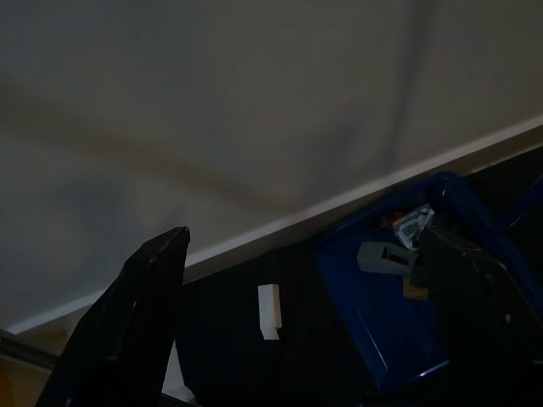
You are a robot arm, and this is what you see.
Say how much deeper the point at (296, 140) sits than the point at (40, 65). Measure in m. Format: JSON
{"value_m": 0.178}

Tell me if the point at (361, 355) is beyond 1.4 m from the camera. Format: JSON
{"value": false}

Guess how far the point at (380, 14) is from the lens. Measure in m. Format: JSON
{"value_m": 0.316}

